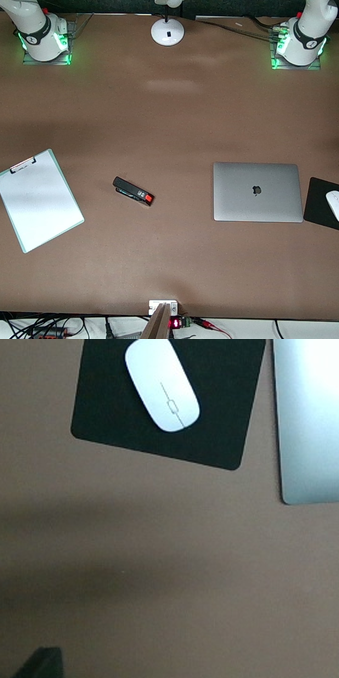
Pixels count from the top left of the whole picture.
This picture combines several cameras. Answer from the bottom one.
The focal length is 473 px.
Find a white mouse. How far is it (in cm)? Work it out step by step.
Position in the image: (163, 383)
Edges: (138, 395), (184, 372)
Apparent span = √((184 − 138)² + (395 − 372)²) = 51 px
Physical span ≈ 5.7 cm
Distance = focal length × physical span / apparent span = 473 × 5.7 / 51 = 52.9 cm
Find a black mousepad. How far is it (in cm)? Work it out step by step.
Position in the image: (220, 419)
Edges: (79, 368), (253, 403)
Apparent span = √((253 − 79)² + (403 − 368)²) = 177 px
Physical span ≈ 20.6 cm
Distance = focal length × physical span / apparent span = 473 × 20.6 / 177 = 55.0 cm
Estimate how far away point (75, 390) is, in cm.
55.0
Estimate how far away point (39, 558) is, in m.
0.58
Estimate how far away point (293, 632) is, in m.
0.59
